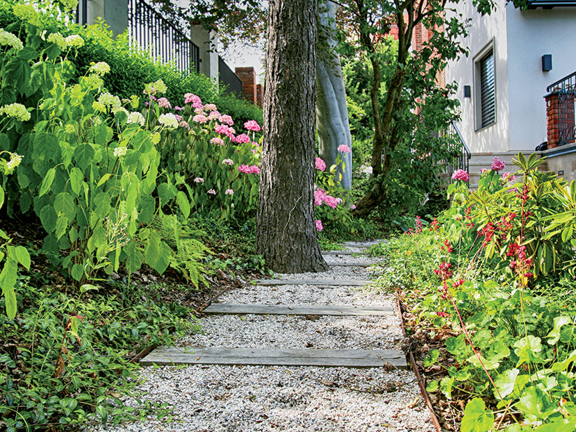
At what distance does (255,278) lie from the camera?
410 cm

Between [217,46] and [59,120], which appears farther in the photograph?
[217,46]

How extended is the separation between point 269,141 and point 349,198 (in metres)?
3.45

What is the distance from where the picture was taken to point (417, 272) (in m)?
3.59

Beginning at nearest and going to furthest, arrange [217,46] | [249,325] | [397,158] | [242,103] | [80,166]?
[80,166] < [249,325] < [397,158] < [242,103] < [217,46]

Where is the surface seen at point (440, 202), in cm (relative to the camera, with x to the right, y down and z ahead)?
(286, -25, 948)

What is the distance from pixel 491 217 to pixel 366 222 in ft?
16.4

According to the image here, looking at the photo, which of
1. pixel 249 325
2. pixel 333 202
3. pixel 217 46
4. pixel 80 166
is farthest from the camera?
pixel 217 46

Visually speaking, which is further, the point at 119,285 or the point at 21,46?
the point at 119,285

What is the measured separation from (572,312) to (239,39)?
1193 cm

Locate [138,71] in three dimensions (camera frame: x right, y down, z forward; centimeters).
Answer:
(-162, -157, 561)

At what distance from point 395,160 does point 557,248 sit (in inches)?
218

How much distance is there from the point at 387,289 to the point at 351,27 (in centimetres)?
930

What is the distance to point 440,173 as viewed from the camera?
9251mm

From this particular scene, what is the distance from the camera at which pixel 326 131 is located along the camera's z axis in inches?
330

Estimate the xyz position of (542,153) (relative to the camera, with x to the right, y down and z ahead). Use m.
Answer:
(4.80, -1.17, 9.48)

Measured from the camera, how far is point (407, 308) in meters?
3.12

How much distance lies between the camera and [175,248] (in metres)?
3.68

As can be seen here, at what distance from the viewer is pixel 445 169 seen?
9.46 meters

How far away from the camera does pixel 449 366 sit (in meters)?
2.07

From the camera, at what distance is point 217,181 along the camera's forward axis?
491 centimetres

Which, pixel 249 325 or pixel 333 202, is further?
pixel 333 202

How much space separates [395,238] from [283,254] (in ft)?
6.39
